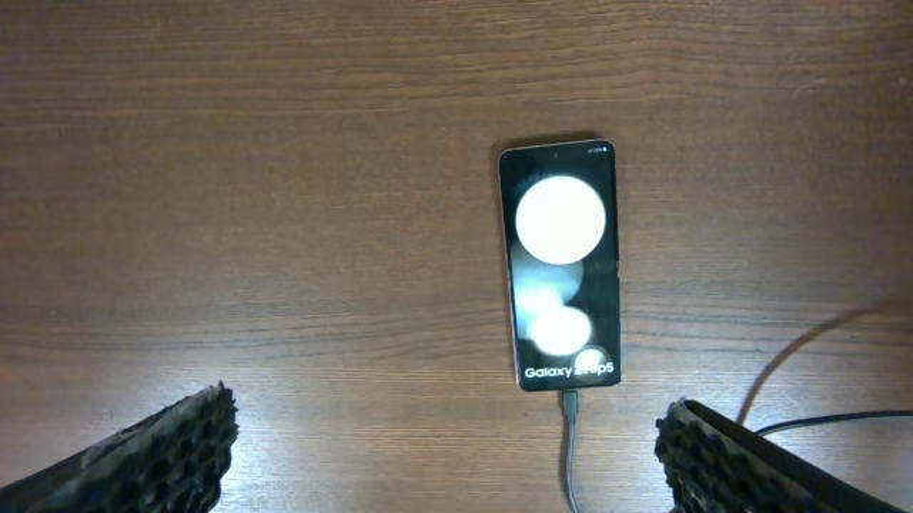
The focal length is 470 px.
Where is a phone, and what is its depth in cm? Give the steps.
Position in the image: (559, 213)
Edges: (555, 145), (570, 388)
Apparent size = √((570 - 555)² + (388 - 145)²) = 243 px
Physical size ≈ 16.3 cm
Distance from the camera = focal length · physical size / apparent size = 470 · 16.3 / 243 = 31.5 cm
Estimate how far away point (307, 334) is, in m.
0.33
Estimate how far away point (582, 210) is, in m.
0.29
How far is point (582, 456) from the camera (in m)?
0.34
